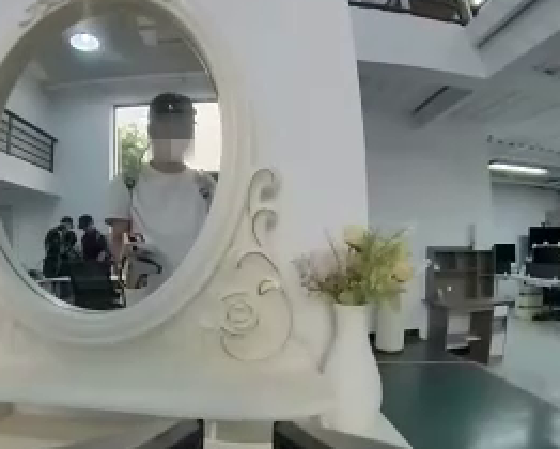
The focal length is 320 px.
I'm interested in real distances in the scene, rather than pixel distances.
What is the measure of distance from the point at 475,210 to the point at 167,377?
13.125ft

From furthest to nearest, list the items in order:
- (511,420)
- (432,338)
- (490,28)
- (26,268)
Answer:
(432,338) → (490,28) → (511,420) → (26,268)

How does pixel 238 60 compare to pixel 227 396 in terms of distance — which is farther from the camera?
pixel 238 60

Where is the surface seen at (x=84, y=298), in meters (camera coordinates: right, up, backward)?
(-0.336, -0.122, -0.486)

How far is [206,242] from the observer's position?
486 mm

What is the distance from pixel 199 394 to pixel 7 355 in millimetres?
378

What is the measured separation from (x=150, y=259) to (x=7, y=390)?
1.019 ft

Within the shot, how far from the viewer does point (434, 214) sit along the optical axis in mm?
3517

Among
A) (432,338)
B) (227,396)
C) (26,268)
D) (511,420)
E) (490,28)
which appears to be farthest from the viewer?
(432,338)

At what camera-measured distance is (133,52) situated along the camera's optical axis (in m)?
0.538

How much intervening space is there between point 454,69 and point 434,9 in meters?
0.774

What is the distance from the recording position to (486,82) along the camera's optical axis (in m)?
2.455

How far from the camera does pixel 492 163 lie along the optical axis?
4.064m

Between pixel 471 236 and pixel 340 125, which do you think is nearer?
pixel 340 125

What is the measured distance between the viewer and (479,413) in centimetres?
171.0

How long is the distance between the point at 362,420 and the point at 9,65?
2.920ft

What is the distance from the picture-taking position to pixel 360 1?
2.494m

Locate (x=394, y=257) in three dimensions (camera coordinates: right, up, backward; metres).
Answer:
(0.165, -0.045, -0.458)

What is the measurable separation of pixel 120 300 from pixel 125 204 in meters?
0.169

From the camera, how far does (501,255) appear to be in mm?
4242

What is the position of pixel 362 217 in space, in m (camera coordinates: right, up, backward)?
(0.145, 0.015, -0.573)

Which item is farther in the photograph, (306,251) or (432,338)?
(432,338)

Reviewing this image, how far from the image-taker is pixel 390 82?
263.0cm
